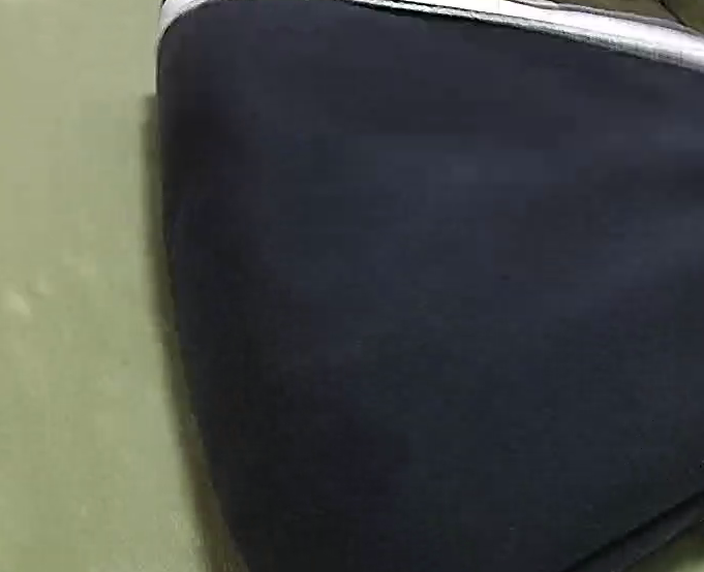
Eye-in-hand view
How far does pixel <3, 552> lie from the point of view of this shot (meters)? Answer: 0.114 m
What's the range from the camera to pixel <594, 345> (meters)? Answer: 0.139 m
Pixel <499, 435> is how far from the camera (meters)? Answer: 0.115 m
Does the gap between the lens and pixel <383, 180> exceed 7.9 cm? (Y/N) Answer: Y
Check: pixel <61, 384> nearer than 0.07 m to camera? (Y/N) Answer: N
